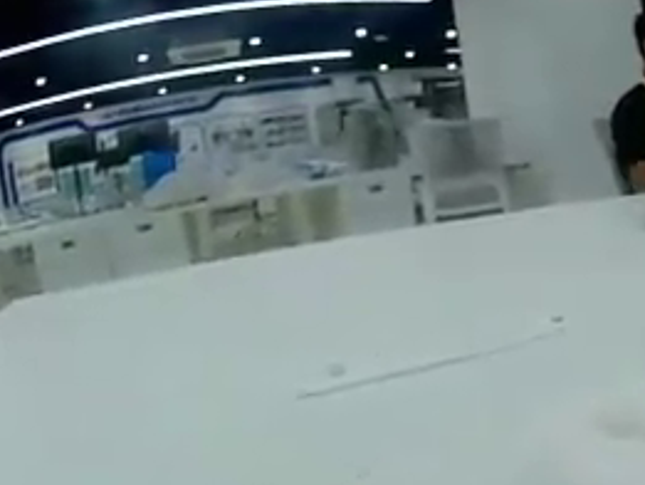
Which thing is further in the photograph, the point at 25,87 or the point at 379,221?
the point at 25,87

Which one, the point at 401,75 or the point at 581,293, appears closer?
the point at 581,293

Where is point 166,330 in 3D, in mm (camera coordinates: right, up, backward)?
(-176, -97, -568)

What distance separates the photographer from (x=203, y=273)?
868mm

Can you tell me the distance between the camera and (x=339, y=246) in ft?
3.08

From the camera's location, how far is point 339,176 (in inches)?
116.93

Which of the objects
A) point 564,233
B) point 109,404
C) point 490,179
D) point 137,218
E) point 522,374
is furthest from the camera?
point 490,179

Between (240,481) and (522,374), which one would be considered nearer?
(240,481)

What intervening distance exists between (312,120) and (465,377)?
5044 millimetres

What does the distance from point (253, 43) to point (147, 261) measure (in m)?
3.30

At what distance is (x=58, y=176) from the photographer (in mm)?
4981

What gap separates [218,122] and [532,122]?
10.191 ft

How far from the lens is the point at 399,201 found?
8.866ft

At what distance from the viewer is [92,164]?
5015 millimetres

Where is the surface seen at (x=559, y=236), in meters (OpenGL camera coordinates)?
(0.379, 0.015, -0.781)

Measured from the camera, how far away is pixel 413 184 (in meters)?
2.73

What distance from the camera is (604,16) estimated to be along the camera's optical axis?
2894 millimetres

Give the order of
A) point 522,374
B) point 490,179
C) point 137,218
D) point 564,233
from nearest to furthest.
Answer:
point 522,374 → point 564,233 → point 137,218 → point 490,179

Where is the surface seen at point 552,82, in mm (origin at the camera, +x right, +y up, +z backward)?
(1389, 998, -2892)

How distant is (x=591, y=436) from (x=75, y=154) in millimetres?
5573

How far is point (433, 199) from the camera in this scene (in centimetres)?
272.2

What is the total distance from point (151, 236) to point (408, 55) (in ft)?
12.27

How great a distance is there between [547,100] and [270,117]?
2.92 metres
